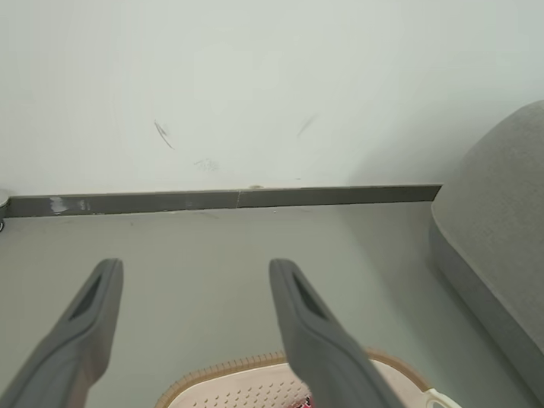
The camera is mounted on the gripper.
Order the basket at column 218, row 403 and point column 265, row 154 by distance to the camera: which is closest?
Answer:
the basket at column 218, row 403
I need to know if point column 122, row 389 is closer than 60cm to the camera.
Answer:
yep
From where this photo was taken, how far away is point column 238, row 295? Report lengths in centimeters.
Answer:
63.7cm
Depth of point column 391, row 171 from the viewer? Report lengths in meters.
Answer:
0.891m
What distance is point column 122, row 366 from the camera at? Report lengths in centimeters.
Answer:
48.5cm
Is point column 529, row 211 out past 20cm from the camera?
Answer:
yep
